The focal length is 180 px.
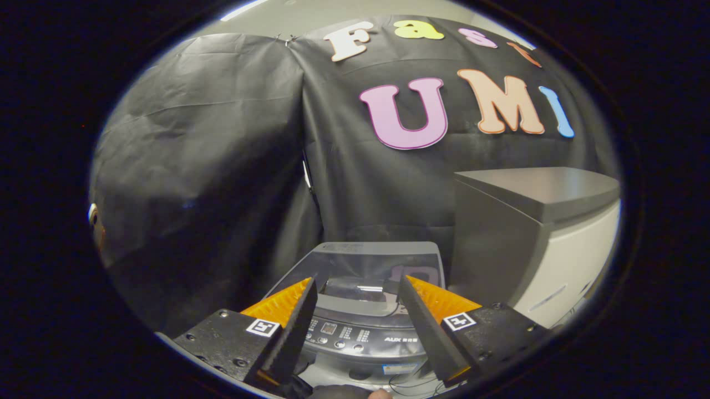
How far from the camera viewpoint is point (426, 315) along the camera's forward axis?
0.272ft

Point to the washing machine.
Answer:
(363, 332)

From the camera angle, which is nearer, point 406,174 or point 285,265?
point 406,174

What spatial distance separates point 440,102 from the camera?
0.816ft

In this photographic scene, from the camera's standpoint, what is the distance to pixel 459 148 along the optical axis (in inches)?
10.66

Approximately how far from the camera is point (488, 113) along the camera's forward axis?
8.70 inches

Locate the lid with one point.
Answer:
(377,263)

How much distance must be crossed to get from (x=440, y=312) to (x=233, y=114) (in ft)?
1.370

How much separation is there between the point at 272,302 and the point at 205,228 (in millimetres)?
250

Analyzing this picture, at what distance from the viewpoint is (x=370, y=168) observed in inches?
12.98

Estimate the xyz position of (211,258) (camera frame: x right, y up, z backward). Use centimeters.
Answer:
(-27.1, -10.9, -23.6)

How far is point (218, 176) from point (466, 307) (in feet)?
1.244

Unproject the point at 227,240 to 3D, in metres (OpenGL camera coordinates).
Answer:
(-0.250, -0.073, -0.272)

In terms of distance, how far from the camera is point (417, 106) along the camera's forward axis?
0.266 m

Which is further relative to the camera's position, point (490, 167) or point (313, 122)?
point (313, 122)

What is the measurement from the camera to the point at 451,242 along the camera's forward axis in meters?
0.325

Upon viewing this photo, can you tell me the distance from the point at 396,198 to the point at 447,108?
0.220 m

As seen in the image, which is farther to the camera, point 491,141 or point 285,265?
point 285,265

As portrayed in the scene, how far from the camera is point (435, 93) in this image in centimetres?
24.3
